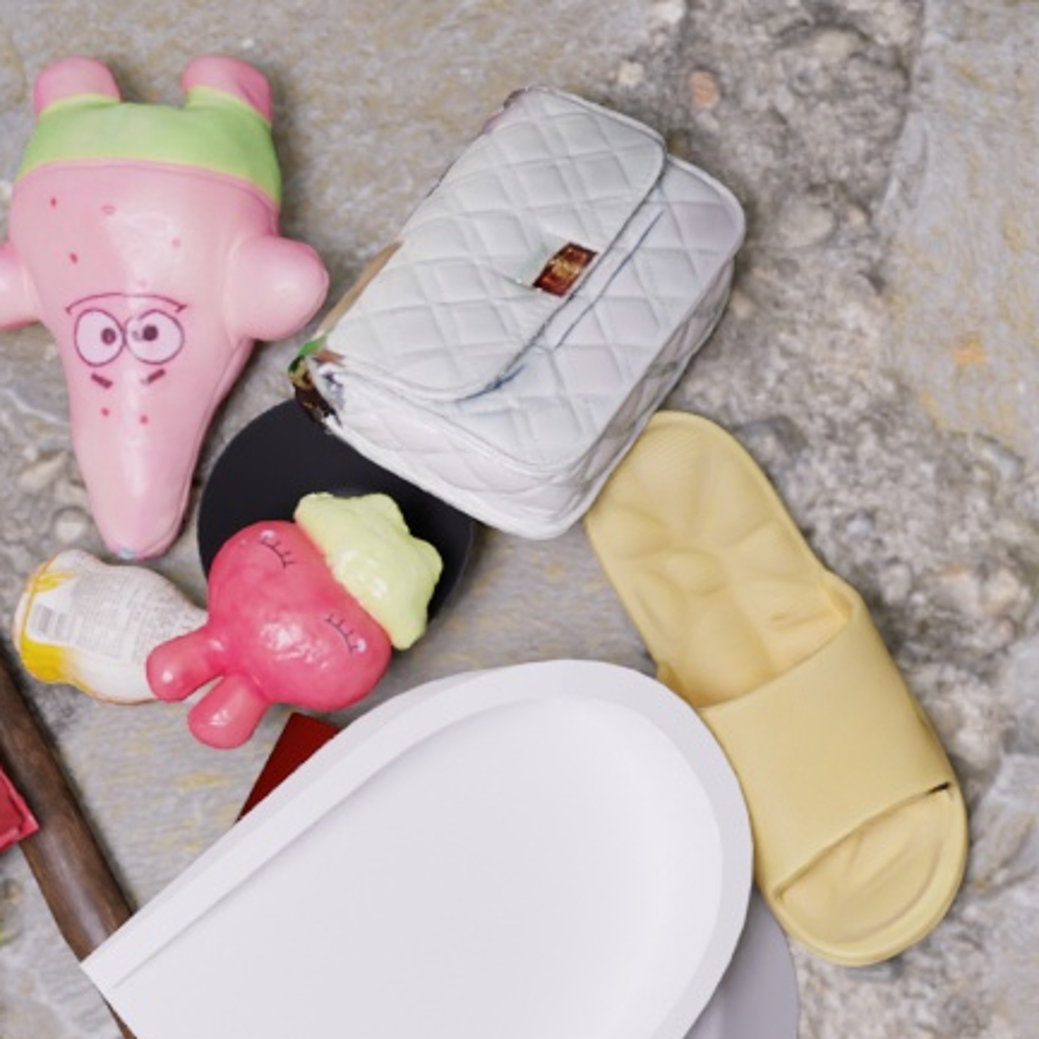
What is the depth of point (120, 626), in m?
0.971
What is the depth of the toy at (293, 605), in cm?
94.6
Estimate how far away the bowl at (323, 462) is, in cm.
100.0
